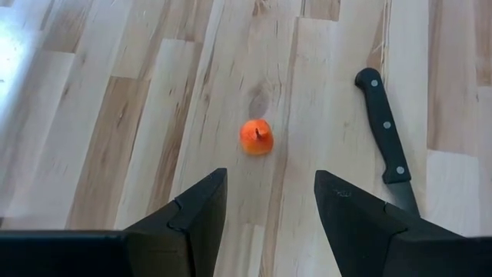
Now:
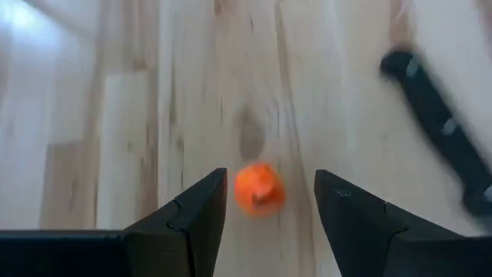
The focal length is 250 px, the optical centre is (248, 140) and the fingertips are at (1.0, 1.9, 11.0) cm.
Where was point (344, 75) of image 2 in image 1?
[331, 78]
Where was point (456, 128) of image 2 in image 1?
[391, 127]
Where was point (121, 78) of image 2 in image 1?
[174, 43]
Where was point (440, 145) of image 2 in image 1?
[379, 136]
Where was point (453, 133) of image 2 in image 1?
[389, 128]
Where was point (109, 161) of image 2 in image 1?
[154, 99]
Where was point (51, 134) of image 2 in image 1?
[114, 69]
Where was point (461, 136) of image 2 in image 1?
[395, 133]
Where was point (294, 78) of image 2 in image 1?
[296, 72]
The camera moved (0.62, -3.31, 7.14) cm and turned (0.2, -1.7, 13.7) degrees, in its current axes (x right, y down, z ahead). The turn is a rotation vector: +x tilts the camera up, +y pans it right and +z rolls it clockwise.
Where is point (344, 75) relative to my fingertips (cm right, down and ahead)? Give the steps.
Match in image 1: (331, 78)
Lens distortion: small
With the camera's turn undone = (331, 78) rotated by (-0.2, 1.7, -13.7) degrees = (322, 59)
Shift in x = 322 - 344 = -22 px
Pixels from centre = 322 - 248 = 74 px
Depth = (focal length · move right - pixels from centre · move ahead) / shift = (250 · 0.62 - 74 · 7.14) / (-22) = (155 - 528.36) / (-22) = -373.36 / (-22) = 17.0 cm
Right of the camera = (x - centre x) · depth / focal length = (344 - 248) · 17.0 / 250 = 6.5 cm
Down from the camera = (y - centre y) · depth / focal length = (75 - 140) · 17.0 / 250 = -4.4 cm
From the fingertips = (right, down, depth) - fingertips = (6.5, -4.4, 17.0) - (1.0, 1.9, 11.0) = (5.5, -6.3, 6.0) cm
Would closing now pinch that exact spot? no
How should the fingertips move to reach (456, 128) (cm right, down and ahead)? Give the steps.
Match in image 1: (391, 127)
Lens distortion: small
With the camera's turn undone = (391, 127) rotated by (-0.2, 1.7, -13.7) degrees = (394, 93)
Shift in x = 394 - 456 = -62 px
Pixels from centre = 394 - 248 = 146 px
Depth = (focal length · move right - pixels from centre · move ahead) / shift = (250 · 0.62 - 146 · 7.14) / (-62) = (155 - 1042.44) / (-62) = -887.44 / (-62) = 14.3 cm
Right of the camera ≈ 12.1 cm
Down from the camera ≈ -0.7 cm
From the fingertips = (right, down, depth) - fingertips = (12.1, -0.7, 14.3) - (1.0, 1.9, 11.0) = (11.1, -2.6, 3.3) cm
Would closing now pinch that exact spot? no
